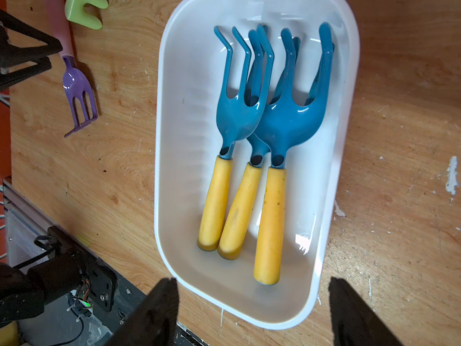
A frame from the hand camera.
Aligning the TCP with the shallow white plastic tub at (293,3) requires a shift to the right.
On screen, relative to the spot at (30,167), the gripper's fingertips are lower.
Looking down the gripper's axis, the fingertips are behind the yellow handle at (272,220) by 10.3 cm.
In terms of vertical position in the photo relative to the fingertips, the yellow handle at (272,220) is further up.
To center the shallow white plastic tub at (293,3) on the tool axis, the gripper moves 2.4 cm to the right and 10.8 cm up.
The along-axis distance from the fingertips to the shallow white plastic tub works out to 13.5 cm.
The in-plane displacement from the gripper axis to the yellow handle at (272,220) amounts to 1.2 cm to the right and 5.0 cm down.
